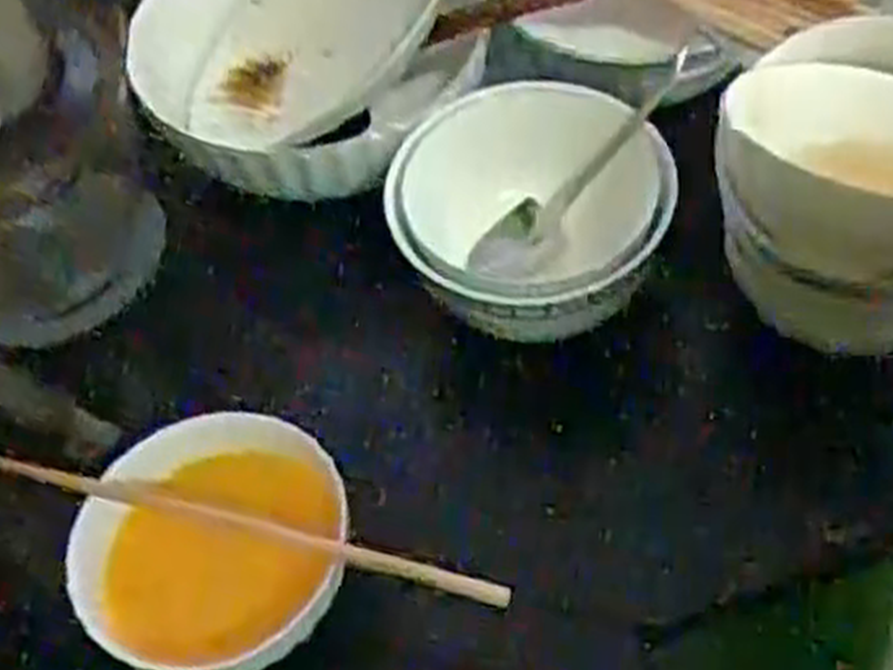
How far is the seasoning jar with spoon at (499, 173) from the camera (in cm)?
60.8
